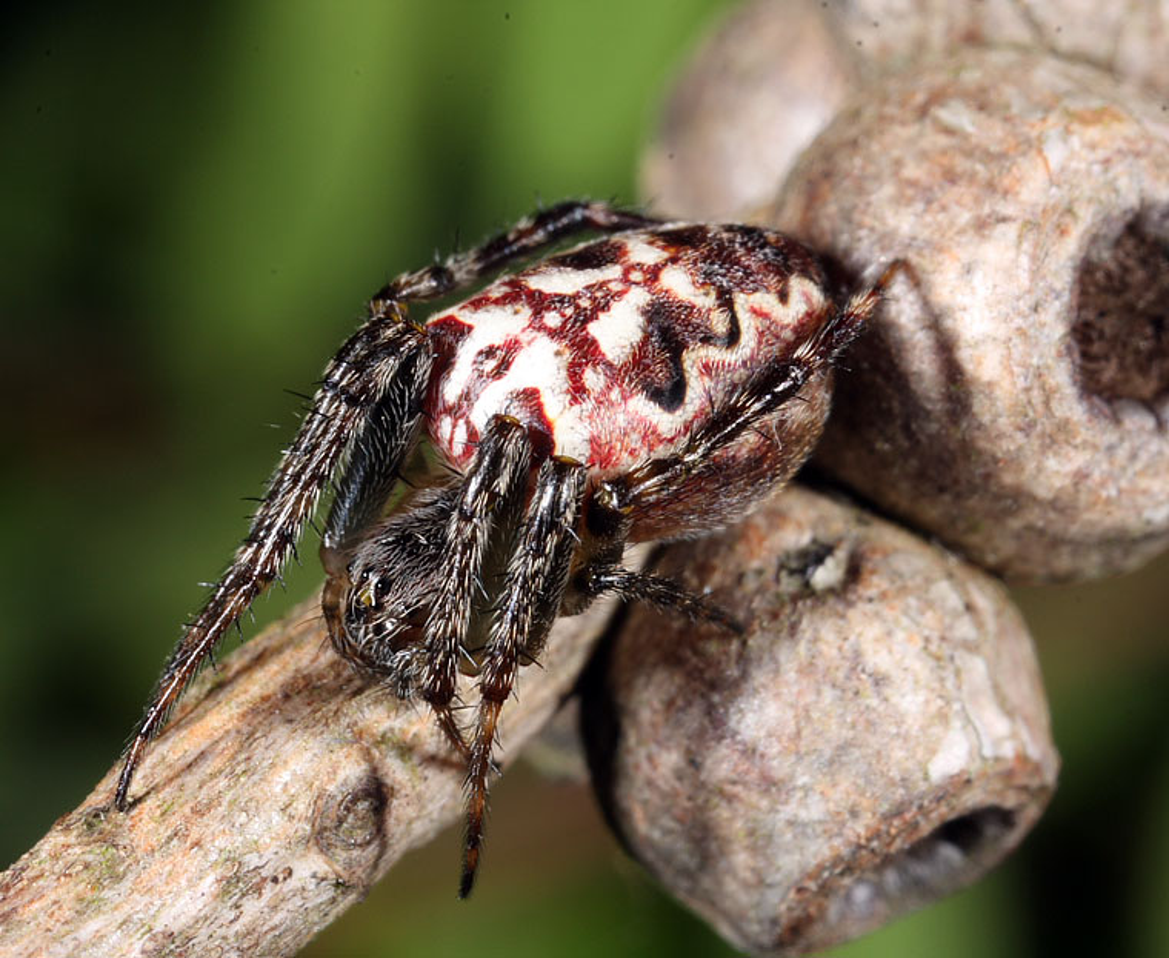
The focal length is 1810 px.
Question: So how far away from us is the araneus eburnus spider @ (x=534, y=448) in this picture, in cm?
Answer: Estimated at 2.3 centimetres.

